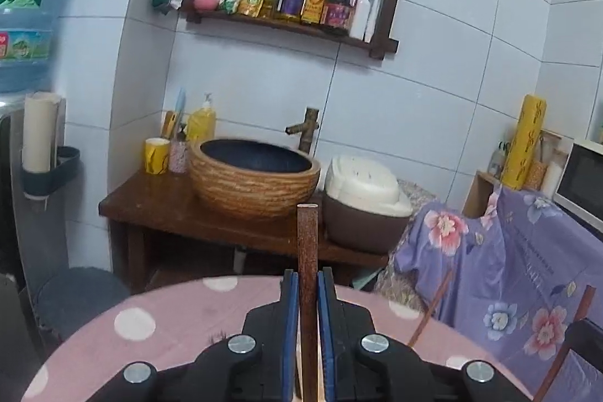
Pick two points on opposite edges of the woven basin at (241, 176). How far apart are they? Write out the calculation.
Real span ≈ 34.0 cm
Opposite edges: (189, 167), (312, 192)
Apparent span = √((312 - 189)² + (192 - 167)²) = 126 px
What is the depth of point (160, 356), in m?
0.411
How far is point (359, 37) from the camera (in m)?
1.038
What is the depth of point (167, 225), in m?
0.802
